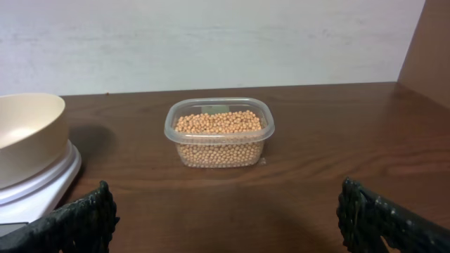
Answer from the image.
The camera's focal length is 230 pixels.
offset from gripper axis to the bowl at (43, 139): Left by 8 inches / down by 2 inches
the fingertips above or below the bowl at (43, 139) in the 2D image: Below
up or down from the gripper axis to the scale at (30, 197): Down
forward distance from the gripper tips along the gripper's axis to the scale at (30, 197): 6 inches
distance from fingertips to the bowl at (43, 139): 11 inches
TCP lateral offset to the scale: Left by 9 inches
